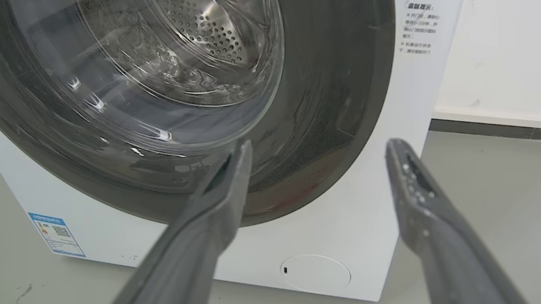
Q1. What's the z-distance of the point at (x=235, y=133) from the camera?
A1. roughly 402 mm

Q2. Please tell me the depth of the point at (x=377, y=90) as seen from the camera.
A2. roughly 276 mm

Q3. How far into the scene is the point at (x=527, y=19), counting from the camera?
A3. roughly 734 mm

Q4. Estimate the extra distance from the camera to the point at (x=499, y=162) compared with the point at (x=365, y=223).
A4. roughly 391 mm

Q5. Would the point at (x=99, y=100) be more than 300 mm from the camera in this shot?
A5. yes

Q6. Range to the point at (x=358, y=58)?
A6. roughly 268 mm

